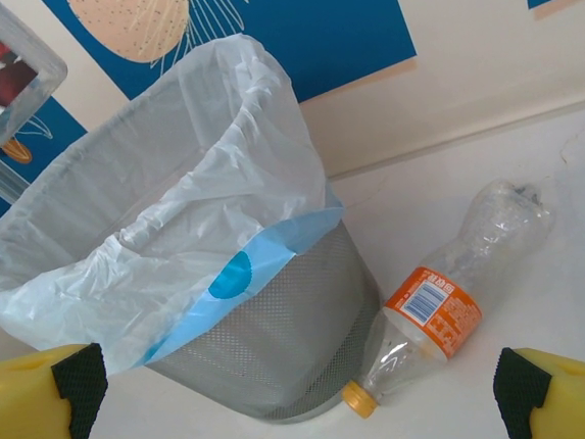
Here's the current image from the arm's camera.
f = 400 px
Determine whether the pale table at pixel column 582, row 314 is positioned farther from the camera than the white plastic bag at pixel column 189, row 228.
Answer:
Yes.
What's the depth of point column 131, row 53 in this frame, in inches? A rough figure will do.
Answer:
22 in.
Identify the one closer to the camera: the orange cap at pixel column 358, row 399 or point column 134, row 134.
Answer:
The orange cap at pixel column 358, row 399.
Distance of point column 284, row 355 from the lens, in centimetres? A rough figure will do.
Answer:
32 cm.
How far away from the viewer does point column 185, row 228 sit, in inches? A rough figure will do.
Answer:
8 in.
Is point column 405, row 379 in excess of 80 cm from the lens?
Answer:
No.
